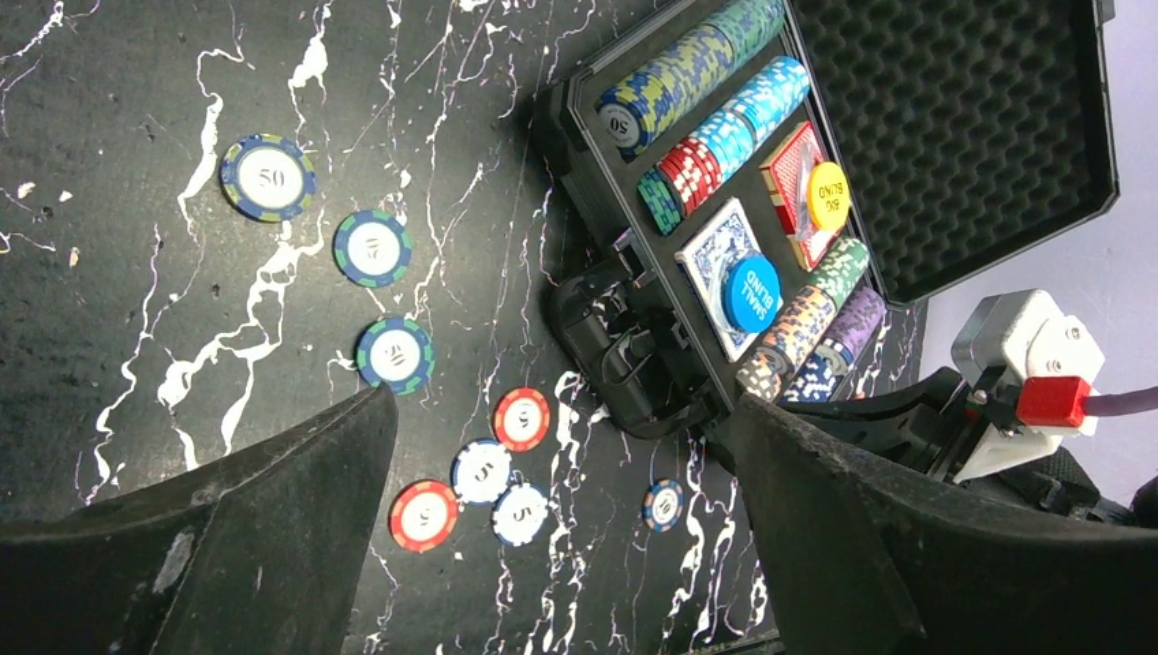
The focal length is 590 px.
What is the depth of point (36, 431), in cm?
23.2
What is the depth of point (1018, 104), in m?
0.468
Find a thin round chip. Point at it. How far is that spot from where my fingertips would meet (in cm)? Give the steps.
Where the fingertips would meet: at (558, 403), depth ≈ 14.9 cm
Thin round chip: at (424, 511), depth ≈ 33.1 cm
Forward = object depth − fingertip depth = 33.1 − 14.9 = 18.2 cm
Right of the fingertips ≈ -7.9 cm
Down from the fingertips ≈ 8.2 cm
Distance = √(forward² + right² + down²) = √(18.2² + (-7.9)² + 8.2²) = 21.5 cm
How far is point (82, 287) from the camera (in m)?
0.238
